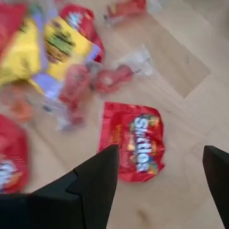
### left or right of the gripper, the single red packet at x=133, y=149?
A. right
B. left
B. left

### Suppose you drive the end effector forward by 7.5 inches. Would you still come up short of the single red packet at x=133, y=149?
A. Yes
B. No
B. No

